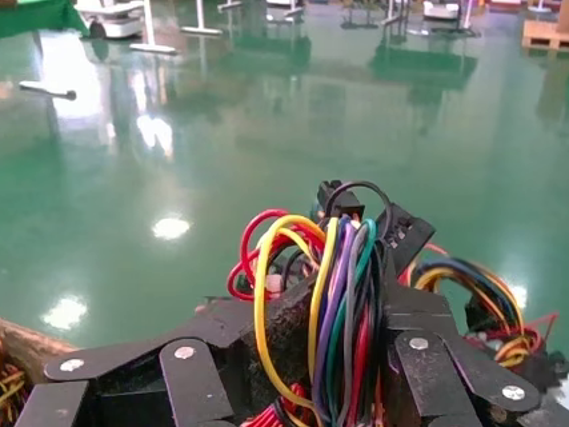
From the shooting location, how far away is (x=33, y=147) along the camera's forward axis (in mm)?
3434

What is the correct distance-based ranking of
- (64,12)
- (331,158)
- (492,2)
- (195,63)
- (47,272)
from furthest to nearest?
(492,2)
(195,63)
(64,12)
(331,158)
(47,272)

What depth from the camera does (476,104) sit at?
417.0cm

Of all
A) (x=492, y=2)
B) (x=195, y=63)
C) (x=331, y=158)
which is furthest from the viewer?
(x=492, y=2)

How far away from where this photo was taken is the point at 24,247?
246.6 centimetres

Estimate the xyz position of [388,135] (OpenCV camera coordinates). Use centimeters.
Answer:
(65.6, -48.4, 366.3)

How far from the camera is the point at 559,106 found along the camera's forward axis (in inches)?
162.59

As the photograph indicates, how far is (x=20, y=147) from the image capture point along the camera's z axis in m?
3.433

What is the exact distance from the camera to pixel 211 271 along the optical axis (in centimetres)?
231.0

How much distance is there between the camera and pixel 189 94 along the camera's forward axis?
14.178 ft

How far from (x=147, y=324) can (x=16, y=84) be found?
3233 millimetres

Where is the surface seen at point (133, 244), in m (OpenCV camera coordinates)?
(-0.629, 0.136, 2.483)

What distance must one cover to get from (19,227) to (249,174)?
113.5cm

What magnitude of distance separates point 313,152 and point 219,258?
4.036ft

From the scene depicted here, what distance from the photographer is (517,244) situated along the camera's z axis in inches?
98.92

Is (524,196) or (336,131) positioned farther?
(336,131)

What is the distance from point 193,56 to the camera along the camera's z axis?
5233 mm

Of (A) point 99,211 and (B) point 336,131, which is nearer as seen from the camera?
(A) point 99,211

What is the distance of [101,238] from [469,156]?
2.098m

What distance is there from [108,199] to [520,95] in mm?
3124

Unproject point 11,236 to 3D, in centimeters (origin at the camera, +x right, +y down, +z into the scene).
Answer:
(-116.0, 10.4, 253.9)

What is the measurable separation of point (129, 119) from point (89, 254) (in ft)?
5.315

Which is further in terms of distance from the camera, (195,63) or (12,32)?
(195,63)
